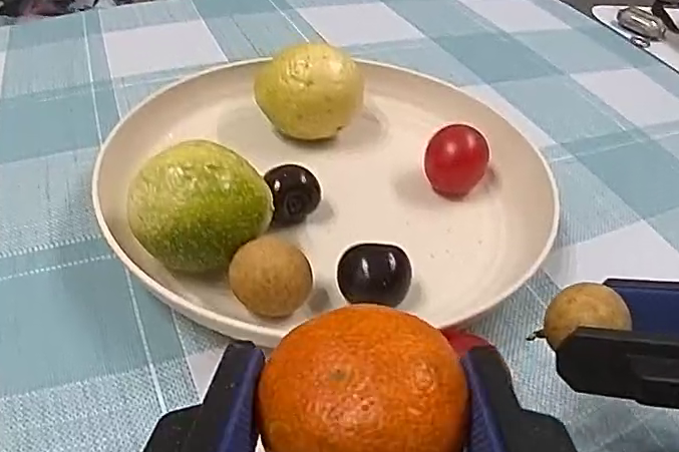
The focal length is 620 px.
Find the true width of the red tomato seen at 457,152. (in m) Approximately 0.029 m.
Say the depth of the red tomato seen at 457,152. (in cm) Somewhere near 27.0 cm.
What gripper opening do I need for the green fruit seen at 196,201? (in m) 0.047 m, roughly.
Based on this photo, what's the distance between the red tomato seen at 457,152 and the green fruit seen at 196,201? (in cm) Best guess: 12.1 cm.
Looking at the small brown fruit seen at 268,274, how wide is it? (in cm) Roughly 2.8 cm.
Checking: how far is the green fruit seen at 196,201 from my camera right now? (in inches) It's about 8.0 in away.
